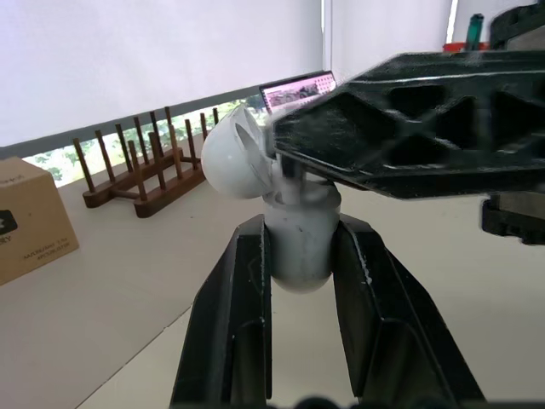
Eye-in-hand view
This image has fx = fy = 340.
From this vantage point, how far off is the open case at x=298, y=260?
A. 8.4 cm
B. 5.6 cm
A
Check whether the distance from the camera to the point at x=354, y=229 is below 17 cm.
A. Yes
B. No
A
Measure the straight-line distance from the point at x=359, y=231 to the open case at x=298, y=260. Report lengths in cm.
1.7 cm
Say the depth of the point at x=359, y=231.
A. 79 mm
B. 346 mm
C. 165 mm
A
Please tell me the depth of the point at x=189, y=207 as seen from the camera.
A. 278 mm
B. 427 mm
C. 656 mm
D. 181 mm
B
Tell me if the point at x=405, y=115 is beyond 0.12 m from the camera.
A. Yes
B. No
B
